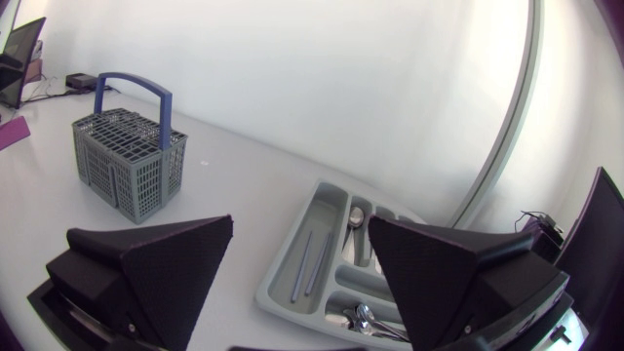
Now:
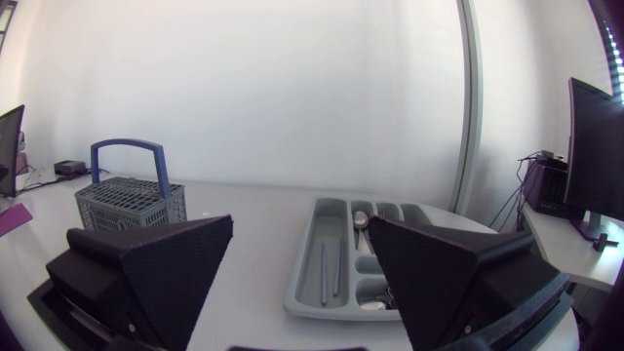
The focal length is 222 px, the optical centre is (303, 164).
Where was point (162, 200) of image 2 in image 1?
[159, 151]
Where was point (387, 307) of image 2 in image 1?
[350, 325]
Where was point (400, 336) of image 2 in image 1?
out of view
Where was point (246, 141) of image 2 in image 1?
[266, 97]
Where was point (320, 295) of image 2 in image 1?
[292, 291]
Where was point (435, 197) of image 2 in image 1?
[434, 213]
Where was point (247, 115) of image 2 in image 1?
[274, 70]
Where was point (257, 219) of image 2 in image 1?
[254, 185]
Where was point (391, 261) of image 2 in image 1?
on the gripper
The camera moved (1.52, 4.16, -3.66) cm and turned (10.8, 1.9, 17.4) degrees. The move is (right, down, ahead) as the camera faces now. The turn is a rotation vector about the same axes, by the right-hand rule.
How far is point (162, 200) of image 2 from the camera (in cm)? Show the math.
Same point in image 1: (159, 151)
Lens distortion: too large to triangulate
Depth by eye ≈ 30.7 cm
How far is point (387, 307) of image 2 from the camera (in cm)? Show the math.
Same point in image 1: (350, 325)
Lens distortion: too large to triangulate
Depth by eye ≈ 24.0 cm
